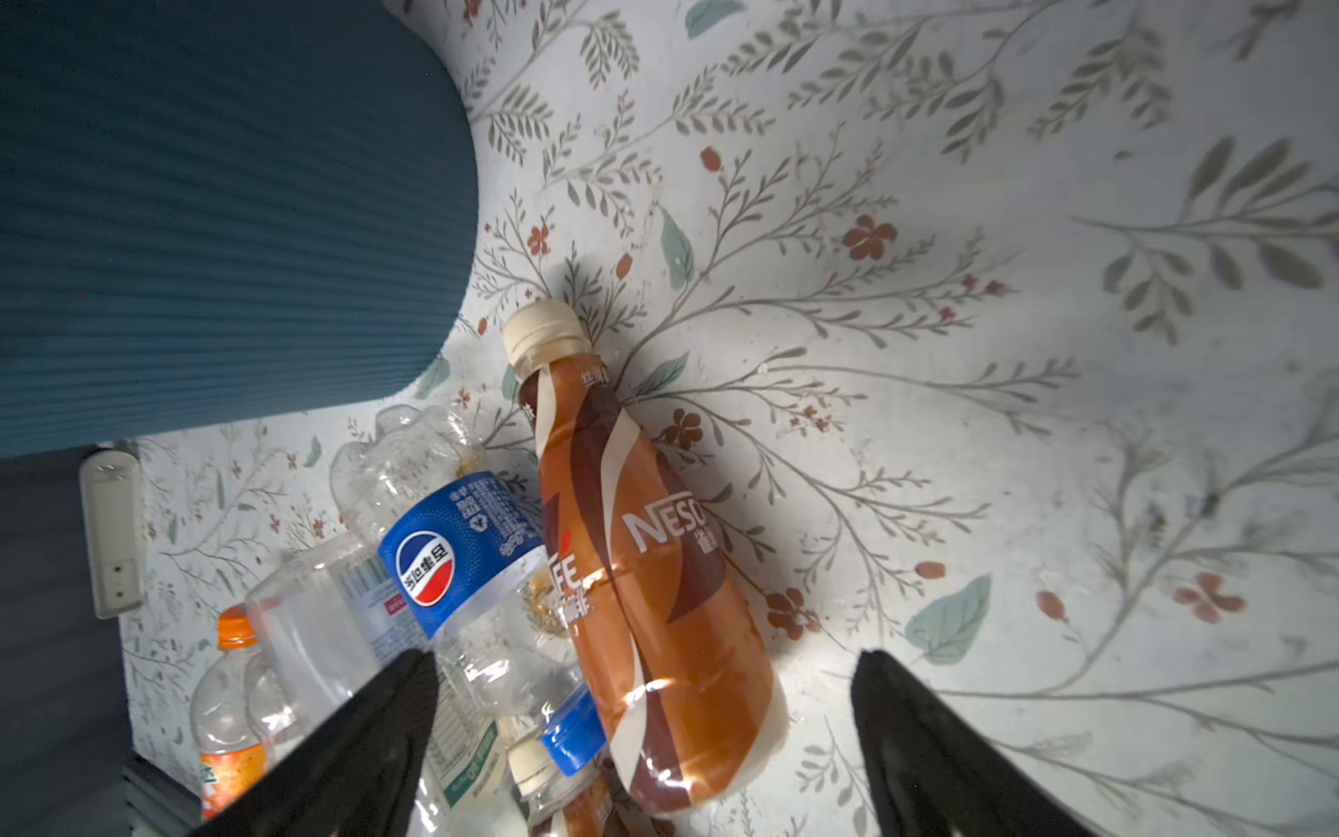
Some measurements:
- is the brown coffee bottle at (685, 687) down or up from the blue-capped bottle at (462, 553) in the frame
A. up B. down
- B
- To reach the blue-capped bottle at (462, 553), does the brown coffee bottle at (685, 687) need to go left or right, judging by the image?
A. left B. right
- A
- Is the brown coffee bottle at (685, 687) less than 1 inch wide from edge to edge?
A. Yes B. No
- B
